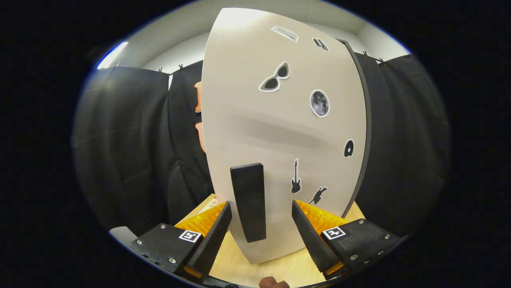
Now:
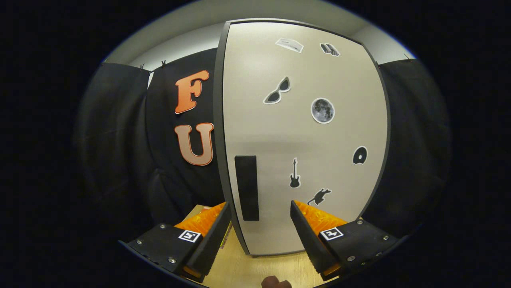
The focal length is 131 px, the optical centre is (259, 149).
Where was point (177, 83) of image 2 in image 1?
[196, 85]
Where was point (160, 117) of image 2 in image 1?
[181, 114]
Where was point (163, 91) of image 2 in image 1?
[183, 91]
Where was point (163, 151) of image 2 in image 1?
[184, 144]
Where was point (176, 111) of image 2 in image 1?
[196, 110]
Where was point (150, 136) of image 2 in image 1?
[172, 131]
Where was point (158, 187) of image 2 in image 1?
[178, 176]
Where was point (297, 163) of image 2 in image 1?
moved
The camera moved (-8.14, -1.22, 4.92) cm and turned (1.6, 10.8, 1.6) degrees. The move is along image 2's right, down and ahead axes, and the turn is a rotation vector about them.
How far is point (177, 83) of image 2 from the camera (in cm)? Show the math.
Match in image 1: (196, 85)
Lens distortion: too large to triangulate
Depth ≈ 67.0 cm
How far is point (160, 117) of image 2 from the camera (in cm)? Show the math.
Match in image 1: (181, 114)
Lens distortion: too large to triangulate
Depth ≈ 71.7 cm
